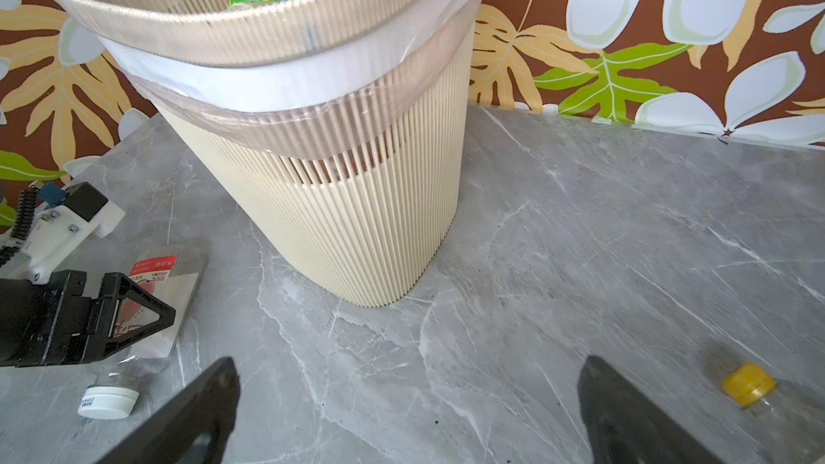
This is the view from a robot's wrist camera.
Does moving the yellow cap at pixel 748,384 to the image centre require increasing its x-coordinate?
No.
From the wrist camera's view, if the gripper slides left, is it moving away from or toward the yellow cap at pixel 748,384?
Away from.
